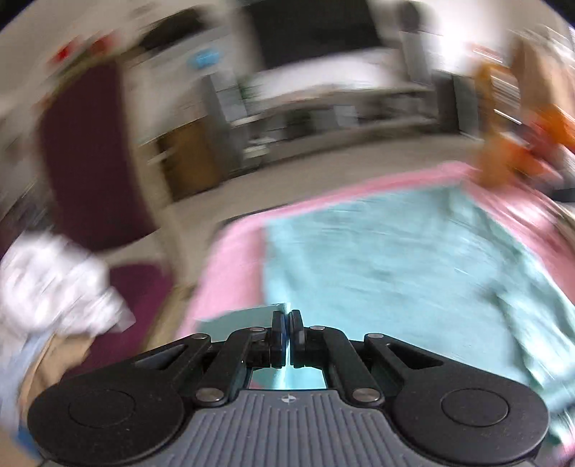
In the depth comparison of the teal garment at column 388, row 266 and the pink cloth at column 234, row 266, the closer one is the teal garment.
distance from the pink cloth at column 234, row 266 to the teal garment at column 388, row 266 is roughly 0.251 metres
The Euclidean distance from the point at column 417, row 106 to the maroon chair at column 90, row 155 measures 2.381 metres.
The maroon chair at column 90, row 155 sits 0.416 metres from the camera.
The actual distance between the point at column 422, row 82 and the point at column 421, row 307 is close to 2.348 metres.
The point at column 476, row 350 lies at a distance from the point at column 415, row 326 of about 0.073 metres.
Measured from the camera, the farther of the point at column 422, row 82 and the point at column 461, row 352 is the point at column 422, row 82.
